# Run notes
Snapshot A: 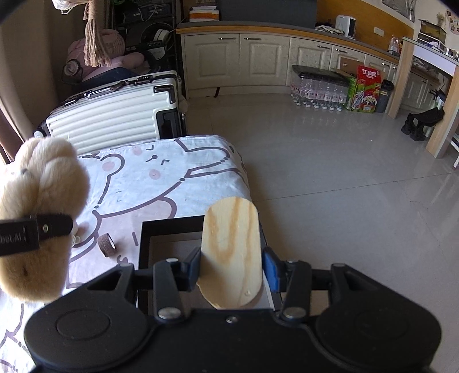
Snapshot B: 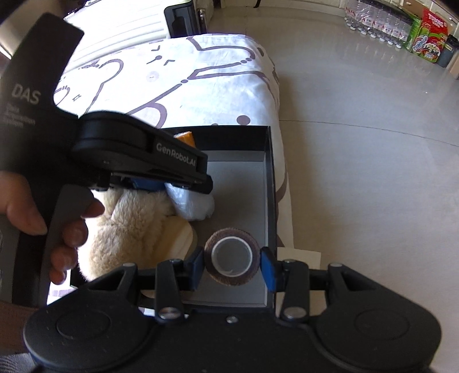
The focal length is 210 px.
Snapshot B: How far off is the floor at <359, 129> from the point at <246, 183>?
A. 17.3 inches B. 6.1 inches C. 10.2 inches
A
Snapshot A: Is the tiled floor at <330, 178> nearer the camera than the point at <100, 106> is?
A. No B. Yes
A
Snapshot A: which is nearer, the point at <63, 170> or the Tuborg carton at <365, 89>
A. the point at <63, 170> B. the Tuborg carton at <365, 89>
A
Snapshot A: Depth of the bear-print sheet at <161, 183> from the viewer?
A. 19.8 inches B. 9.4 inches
A
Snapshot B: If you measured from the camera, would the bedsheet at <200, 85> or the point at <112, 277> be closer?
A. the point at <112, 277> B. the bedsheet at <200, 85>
A
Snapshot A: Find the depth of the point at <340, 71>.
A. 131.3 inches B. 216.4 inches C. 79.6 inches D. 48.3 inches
D
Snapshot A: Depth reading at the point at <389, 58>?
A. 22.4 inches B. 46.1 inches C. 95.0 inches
B
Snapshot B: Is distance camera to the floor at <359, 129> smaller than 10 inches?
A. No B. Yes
A
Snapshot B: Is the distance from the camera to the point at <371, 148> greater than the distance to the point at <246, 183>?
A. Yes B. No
A
